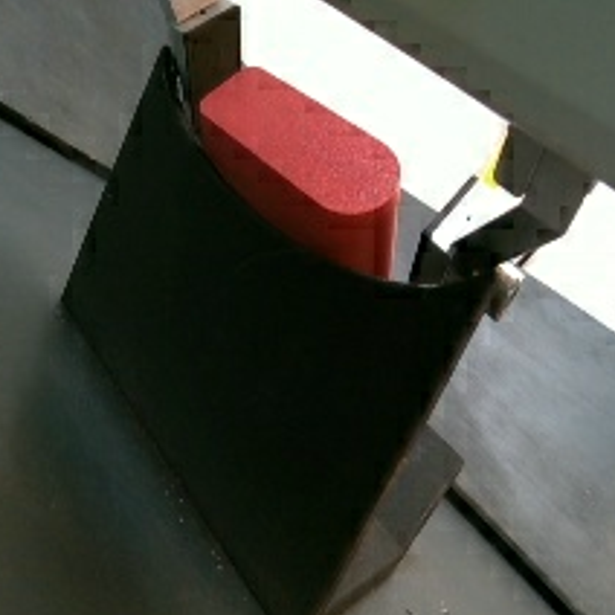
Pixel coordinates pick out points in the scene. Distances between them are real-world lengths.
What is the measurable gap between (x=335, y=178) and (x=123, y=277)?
74mm

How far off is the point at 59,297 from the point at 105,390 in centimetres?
4.4

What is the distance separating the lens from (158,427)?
126 mm

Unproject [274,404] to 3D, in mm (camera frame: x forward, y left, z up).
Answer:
(110, 8, -18)

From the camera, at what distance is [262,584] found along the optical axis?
104 millimetres

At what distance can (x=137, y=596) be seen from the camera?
0.268ft

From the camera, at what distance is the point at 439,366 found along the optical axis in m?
0.094

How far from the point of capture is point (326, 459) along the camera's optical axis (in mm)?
102

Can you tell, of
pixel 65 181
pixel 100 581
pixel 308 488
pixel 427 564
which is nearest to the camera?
pixel 100 581

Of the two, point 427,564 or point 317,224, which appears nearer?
point 317,224

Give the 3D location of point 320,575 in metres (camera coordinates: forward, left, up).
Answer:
(0.099, -0.003, -0.044)

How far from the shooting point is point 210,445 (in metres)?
0.117

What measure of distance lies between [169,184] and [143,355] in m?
0.040

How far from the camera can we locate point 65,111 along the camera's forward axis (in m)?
0.341

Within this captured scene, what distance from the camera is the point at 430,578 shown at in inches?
7.07

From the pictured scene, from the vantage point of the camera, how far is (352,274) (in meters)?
0.104

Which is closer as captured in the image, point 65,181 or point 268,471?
point 268,471

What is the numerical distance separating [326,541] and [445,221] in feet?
0.201

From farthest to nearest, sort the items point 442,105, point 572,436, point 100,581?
point 442,105
point 572,436
point 100,581

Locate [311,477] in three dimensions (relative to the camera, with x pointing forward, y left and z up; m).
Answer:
(0.103, -0.001, -0.029)

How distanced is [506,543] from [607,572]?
55 mm

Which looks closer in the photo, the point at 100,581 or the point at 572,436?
the point at 100,581

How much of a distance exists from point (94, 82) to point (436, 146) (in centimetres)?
38.7
